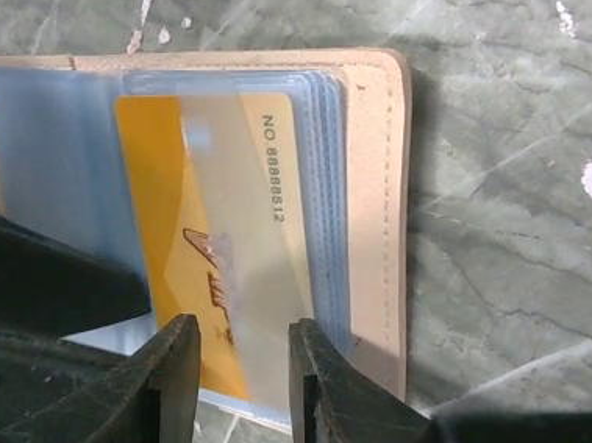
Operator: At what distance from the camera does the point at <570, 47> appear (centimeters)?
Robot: around 11.4 cm
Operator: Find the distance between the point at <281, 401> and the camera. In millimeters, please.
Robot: around 165 mm
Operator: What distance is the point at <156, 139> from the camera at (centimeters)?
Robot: around 16.0 cm
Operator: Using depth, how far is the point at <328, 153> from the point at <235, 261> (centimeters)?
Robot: around 4.0 cm
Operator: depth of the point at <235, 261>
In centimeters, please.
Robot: around 15.6 cm
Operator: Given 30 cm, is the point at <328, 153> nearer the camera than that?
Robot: yes
